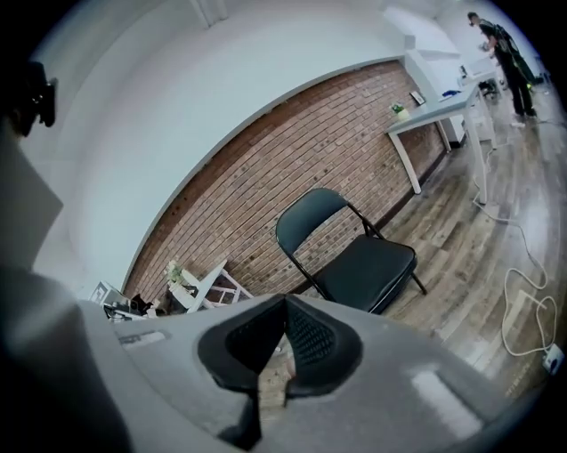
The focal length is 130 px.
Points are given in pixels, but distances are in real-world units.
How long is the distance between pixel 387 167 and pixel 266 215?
1211 millimetres

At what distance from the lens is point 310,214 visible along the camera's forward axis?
70.0cm

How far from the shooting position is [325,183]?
1039mm

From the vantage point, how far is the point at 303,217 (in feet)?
2.305

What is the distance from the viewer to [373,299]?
398 millimetres

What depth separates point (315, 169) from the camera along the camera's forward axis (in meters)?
1.007

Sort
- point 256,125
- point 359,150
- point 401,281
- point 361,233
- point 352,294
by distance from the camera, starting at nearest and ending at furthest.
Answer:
point 401,281 → point 352,294 → point 256,125 → point 359,150 → point 361,233

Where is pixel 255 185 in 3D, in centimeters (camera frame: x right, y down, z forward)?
(-21.2, -31.5, 100.7)

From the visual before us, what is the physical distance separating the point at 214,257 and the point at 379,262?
1.216 m

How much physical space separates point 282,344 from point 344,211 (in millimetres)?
1224

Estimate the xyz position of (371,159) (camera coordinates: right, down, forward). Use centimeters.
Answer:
(78.2, -59.7, 100.9)

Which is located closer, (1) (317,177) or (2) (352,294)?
(2) (352,294)

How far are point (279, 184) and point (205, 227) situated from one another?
0.715m

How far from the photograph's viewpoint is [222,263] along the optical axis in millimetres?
1080

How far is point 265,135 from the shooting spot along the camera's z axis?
0.920 metres

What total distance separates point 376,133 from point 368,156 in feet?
0.839

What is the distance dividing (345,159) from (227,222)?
1.103m

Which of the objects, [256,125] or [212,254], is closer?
[256,125]

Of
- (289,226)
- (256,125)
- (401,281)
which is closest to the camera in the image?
(401,281)

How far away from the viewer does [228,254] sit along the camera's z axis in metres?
1.124

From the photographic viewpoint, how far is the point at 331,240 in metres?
1.163

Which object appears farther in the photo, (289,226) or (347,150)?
(347,150)

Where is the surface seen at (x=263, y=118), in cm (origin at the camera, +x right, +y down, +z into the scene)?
(-15.9, -83.3, 88.3)
